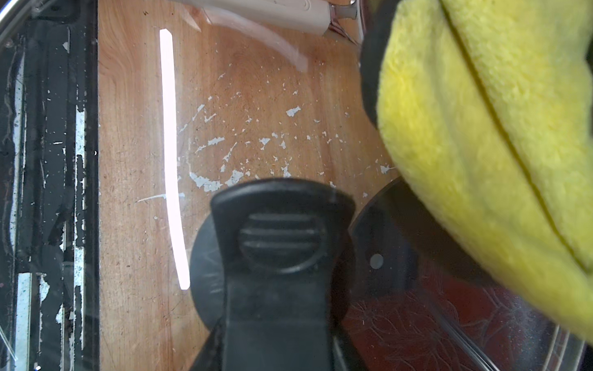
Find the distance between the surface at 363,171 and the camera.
I'd estimate 368 mm.
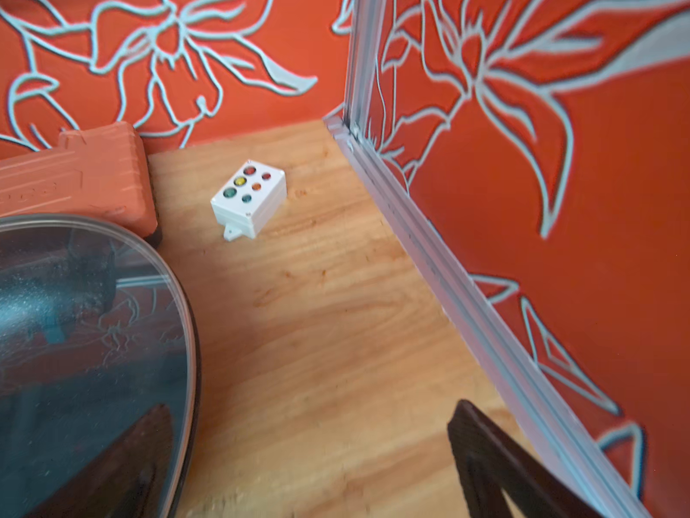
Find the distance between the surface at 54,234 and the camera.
I'd estimate 222 mm.
